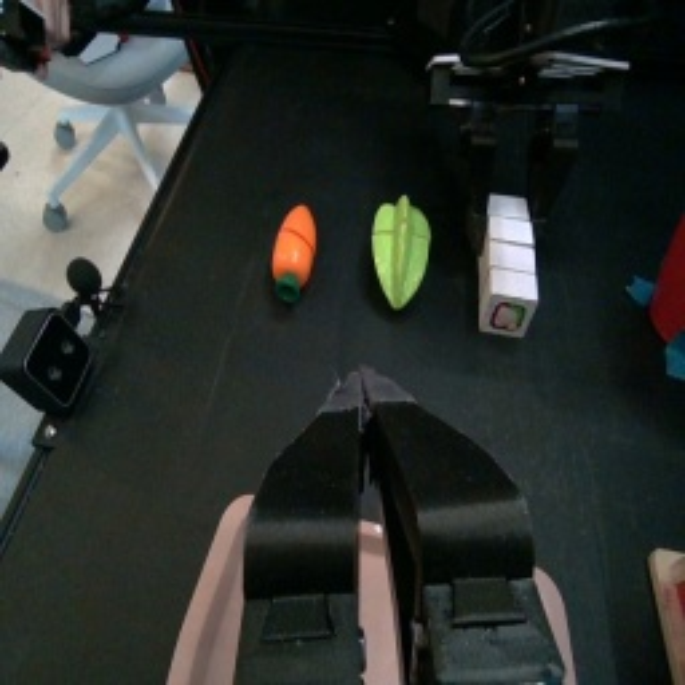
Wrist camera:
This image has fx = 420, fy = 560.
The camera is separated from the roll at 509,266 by 32.0 cm.
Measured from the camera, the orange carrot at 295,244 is 34.7 cm away.
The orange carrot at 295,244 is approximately 3.3 cm in width.
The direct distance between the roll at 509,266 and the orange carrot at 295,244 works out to 16.9 cm.
